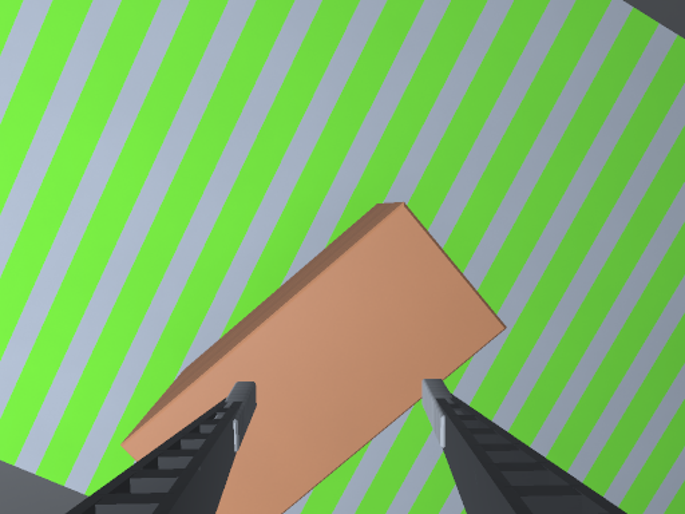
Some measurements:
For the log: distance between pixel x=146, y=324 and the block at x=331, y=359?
Roughly 10.8 centimeters.

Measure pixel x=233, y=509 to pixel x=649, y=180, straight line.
It comes to 23.1 centimeters.

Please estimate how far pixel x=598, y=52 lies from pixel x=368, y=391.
Straight line: 18.6 centimeters.

